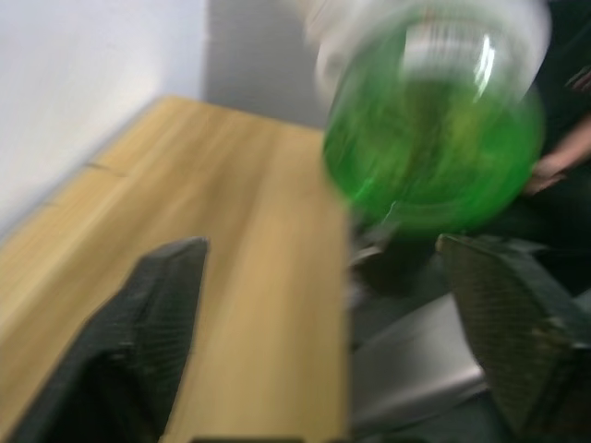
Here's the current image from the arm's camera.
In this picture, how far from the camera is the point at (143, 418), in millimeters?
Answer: About 64 millimeters.
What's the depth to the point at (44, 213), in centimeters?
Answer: About 33.8 centimeters.
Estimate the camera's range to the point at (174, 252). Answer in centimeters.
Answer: About 8.1 centimeters.
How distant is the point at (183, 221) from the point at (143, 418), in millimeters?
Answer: About 308 millimeters.
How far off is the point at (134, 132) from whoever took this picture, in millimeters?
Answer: About 480 millimeters.
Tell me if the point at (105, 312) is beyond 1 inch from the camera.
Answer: Yes.
